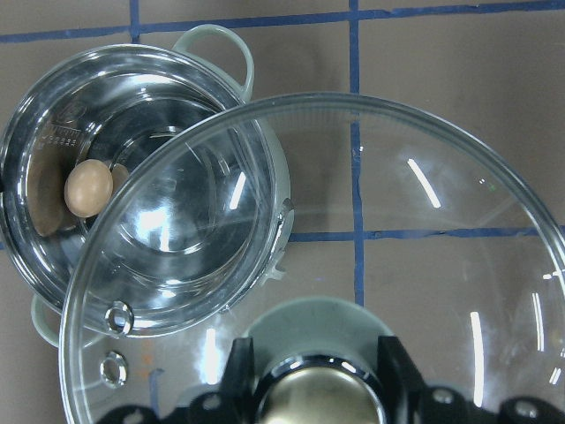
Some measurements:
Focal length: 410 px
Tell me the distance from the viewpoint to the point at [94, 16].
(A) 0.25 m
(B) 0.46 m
(B) 0.46 m
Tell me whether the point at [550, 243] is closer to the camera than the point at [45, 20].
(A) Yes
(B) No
(A) Yes
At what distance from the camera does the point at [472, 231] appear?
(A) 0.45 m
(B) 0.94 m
(A) 0.45 m
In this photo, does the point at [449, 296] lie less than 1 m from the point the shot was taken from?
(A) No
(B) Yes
(B) Yes
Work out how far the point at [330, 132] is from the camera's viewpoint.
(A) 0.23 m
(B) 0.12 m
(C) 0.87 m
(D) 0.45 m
(D) 0.45 m
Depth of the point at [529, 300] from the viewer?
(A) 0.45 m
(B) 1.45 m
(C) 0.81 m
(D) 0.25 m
(A) 0.45 m
